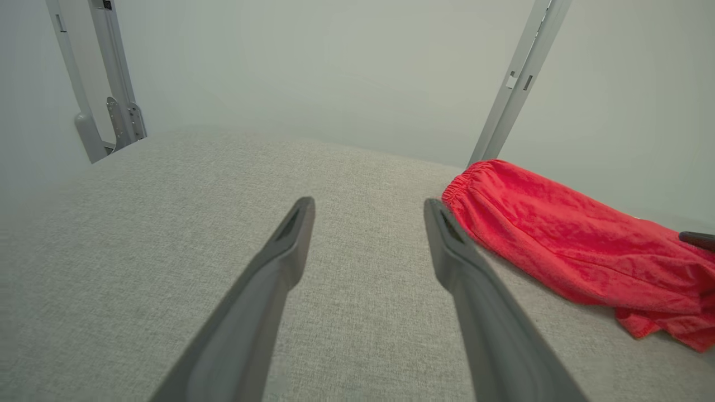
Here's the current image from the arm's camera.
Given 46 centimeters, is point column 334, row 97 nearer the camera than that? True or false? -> false
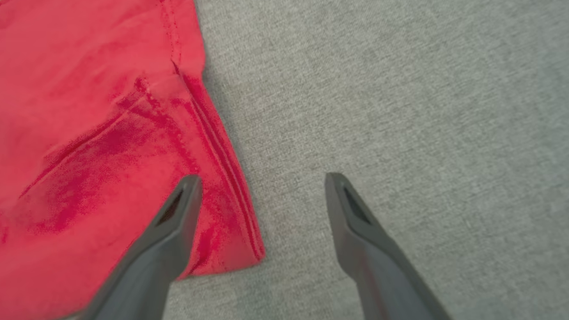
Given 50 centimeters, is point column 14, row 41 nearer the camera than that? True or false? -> true
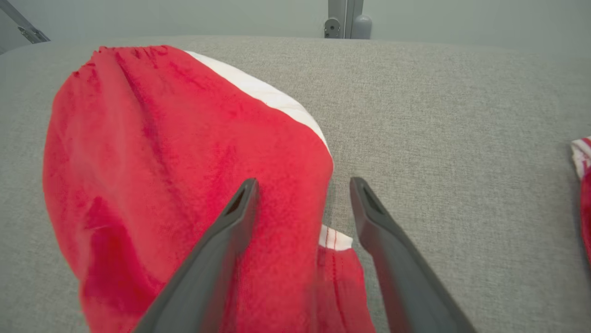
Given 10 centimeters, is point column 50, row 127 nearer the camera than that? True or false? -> false
